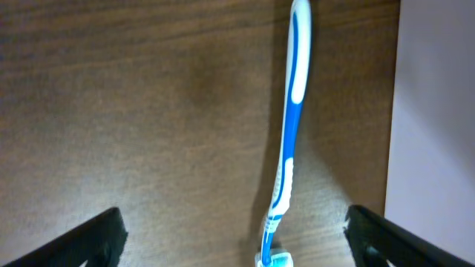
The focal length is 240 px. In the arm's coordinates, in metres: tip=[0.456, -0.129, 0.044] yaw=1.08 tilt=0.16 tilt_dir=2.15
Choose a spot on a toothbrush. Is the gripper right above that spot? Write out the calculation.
Toothbrush: at (279, 256)
Going straight down, the gripper lands at: (230, 164)
Offset right in the picture ≈ 0.034 m
Offset up in the picture ≈ -0.067 m
Picture right, in the arm's axes = (cos(yaw), sin(yaw)) = (cos(1.08), sin(1.08)) = (0.471, 0.882)
Picture up, in the arm's axes = (-sin(yaw), cos(yaw)) = (-0.882, 0.471)
Move = offset right * picture right + offset up * picture up = 0.034 * (0.471, 0.882) + (-0.067) * (-0.882, 0.471) = (0.075, -0.002) m
New position = tip + move = (0.456, -0.129) + (0.075, -0.002) = (0.531, -0.131) m
Length of the move = sqrt(0.075^2 + (-0.002)^2) = 0.075 m
Lined up (within 0.02 m)? 0.075 >= 0.02, so no
